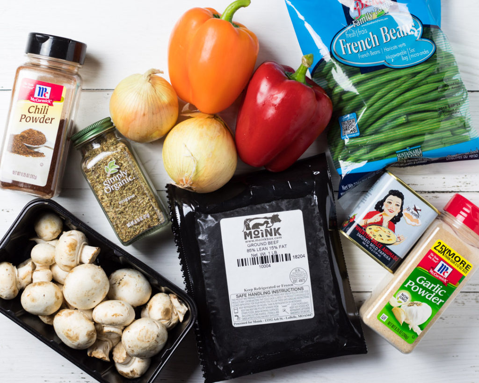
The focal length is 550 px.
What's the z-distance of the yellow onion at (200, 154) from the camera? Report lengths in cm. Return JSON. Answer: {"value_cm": 48.1}
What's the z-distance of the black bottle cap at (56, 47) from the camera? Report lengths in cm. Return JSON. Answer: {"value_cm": 48.8}
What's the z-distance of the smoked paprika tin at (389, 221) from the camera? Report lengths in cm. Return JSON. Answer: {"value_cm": 50.4}
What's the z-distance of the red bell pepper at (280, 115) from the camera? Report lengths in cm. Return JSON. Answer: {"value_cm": 47.9}
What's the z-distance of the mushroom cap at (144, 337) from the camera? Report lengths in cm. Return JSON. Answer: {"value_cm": 46.5}
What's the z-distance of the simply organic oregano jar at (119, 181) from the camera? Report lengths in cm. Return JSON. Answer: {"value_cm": 50.1}
